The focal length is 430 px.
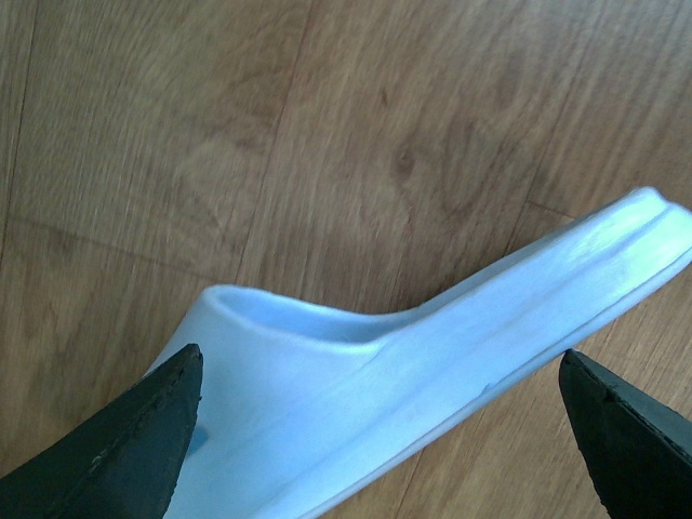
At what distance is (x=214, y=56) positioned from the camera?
16.8 cm

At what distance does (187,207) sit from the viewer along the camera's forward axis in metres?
0.18

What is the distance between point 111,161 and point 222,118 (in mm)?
50

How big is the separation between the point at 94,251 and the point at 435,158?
149 mm

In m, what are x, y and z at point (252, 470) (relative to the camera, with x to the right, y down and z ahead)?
(-0.036, 0.080, 0.166)

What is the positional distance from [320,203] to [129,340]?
0.346 feet

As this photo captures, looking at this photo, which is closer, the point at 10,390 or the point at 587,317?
the point at 587,317

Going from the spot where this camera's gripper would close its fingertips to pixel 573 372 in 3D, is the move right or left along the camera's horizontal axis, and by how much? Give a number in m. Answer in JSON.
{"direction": "right", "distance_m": 0.043}

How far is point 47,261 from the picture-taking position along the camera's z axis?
18.5 centimetres

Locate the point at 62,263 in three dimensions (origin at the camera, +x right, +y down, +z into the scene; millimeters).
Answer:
(-123, -1, 185)

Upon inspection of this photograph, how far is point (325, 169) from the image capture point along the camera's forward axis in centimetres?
17.6

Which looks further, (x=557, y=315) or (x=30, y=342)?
(x=30, y=342)

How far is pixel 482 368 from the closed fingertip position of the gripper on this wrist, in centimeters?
7.4

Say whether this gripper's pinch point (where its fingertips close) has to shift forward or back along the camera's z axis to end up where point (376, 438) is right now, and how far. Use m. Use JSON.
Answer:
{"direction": "forward", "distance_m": 0.063}

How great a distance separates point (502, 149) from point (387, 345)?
0.09m

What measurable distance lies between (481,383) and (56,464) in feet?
0.44

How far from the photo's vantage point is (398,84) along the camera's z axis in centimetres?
16.9

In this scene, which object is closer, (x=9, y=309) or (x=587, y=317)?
(x=587, y=317)

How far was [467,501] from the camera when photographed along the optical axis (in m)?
0.20

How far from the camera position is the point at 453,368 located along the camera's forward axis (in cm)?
16.0

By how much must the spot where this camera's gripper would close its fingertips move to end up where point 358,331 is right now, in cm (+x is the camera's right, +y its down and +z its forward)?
(-0.3, 0.5, 8.0)

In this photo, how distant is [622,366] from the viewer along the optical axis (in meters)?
0.19

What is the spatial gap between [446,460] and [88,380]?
169mm

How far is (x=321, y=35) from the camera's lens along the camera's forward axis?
166 mm

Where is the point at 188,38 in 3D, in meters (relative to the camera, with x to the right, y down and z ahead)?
(-0.062, -0.088, 0.167)
